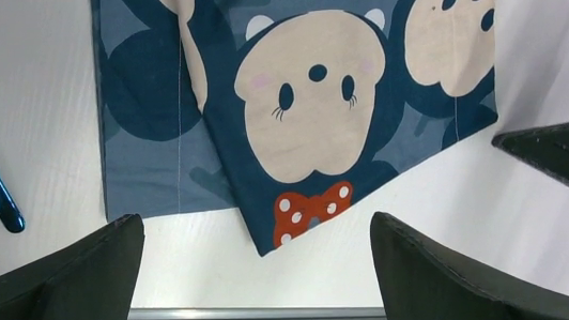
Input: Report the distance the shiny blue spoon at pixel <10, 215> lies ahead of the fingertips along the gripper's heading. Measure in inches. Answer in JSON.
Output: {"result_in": 2.2}
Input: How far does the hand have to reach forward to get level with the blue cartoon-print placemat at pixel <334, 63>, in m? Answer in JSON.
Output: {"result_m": 0.176}
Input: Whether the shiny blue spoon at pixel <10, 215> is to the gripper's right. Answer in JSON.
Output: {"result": false}
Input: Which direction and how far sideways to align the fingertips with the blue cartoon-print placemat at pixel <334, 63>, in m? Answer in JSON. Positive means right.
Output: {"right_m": 0.058}
